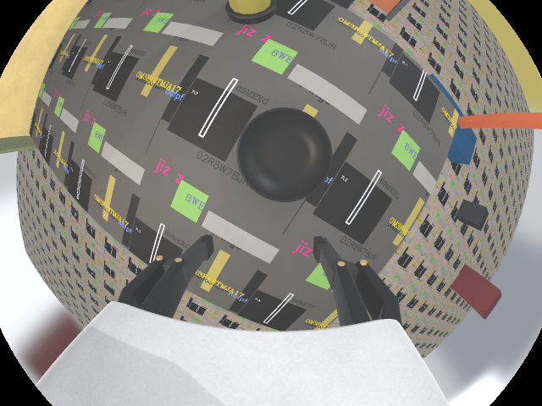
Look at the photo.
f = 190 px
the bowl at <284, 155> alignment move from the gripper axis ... right by 23 millimeters, up by 77 millimeters
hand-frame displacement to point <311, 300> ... right by 86 millimeters, down by 202 millimeters, forward by 150 millimeters
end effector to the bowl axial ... 138 millimeters
